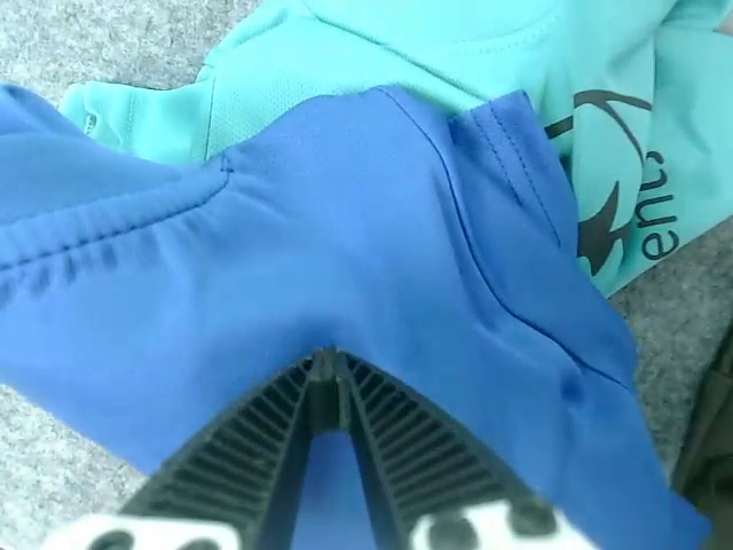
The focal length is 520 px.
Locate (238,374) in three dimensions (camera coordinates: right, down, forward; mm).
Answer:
(-28, 21, 115)

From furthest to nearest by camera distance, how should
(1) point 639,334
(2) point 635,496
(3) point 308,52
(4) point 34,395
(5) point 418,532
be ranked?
(1) point 639,334, (3) point 308,52, (2) point 635,496, (4) point 34,395, (5) point 418,532

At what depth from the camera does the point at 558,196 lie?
0.168 metres

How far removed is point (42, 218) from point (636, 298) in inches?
8.30

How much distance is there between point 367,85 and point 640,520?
15.5 cm

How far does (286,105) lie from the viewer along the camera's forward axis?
0.176m

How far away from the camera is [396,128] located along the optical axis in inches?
5.92

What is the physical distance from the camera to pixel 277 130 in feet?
0.502

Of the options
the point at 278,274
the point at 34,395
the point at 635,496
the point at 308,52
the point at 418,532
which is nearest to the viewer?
the point at 418,532

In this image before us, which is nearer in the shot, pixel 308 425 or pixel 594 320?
pixel 308 425

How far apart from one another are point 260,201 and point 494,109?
0.255ft

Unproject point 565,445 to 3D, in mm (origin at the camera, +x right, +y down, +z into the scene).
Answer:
(55, 46, 141)

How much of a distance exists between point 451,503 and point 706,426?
19.5 cm

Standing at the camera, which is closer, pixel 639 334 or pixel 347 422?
pixel 347 422

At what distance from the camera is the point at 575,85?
16.2cm

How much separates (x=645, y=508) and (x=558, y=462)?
0.120 feet

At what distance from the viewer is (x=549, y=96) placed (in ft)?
0.572

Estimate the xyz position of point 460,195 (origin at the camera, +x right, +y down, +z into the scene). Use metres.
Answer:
(0.028, -0.024, 0.149)

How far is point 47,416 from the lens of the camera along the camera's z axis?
23.9cm

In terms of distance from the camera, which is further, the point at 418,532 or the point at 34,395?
the point at 34,395

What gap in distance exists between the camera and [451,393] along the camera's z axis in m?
0.132

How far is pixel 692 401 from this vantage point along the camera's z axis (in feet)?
0.724

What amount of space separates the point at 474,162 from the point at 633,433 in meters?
0.094
